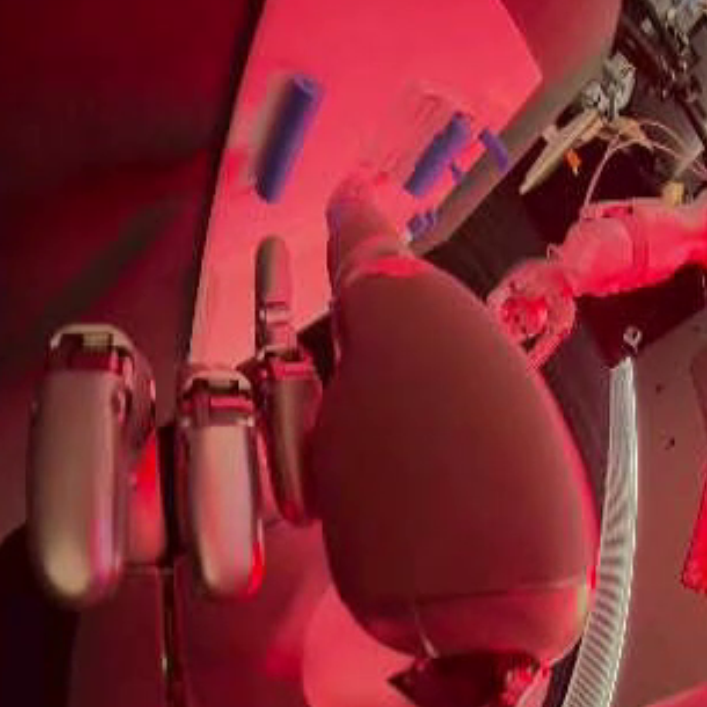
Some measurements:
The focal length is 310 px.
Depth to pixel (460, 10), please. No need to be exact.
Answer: approximately 5in
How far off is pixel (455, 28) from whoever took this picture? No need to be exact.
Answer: approximately 6in
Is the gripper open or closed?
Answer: It's open.
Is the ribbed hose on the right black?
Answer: No, the ribbed hose on the right is whitish.
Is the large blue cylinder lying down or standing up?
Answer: It is lying on its side on the table.
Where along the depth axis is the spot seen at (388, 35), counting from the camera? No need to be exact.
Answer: approximately 5in
